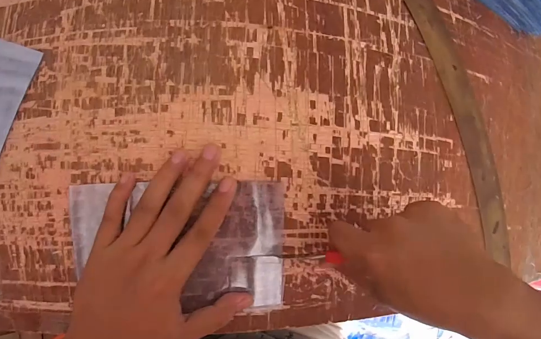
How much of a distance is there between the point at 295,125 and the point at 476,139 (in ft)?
0.715

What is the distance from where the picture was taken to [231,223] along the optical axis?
10.43 inches

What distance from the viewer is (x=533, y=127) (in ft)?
1.199

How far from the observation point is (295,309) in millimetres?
279

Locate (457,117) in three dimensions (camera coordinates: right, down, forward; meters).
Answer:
(0.202, -0.062, 0.326)

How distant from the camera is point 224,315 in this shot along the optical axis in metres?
0.247

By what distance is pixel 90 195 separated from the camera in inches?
9.17

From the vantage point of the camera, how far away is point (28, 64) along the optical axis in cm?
21.2

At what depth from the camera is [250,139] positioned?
268mm

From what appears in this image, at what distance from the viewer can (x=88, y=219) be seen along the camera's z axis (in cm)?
23.3

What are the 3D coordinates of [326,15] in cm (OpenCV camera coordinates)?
(5.3, -14.1, 28.7)

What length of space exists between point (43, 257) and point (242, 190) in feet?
0.569

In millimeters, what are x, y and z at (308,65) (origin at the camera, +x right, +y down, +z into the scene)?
(34, -89, 282)

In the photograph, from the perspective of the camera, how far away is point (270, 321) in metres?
0.274

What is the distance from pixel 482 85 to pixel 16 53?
47.3cm

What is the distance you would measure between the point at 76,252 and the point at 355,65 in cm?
28.5

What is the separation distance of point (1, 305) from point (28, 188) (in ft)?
0.361
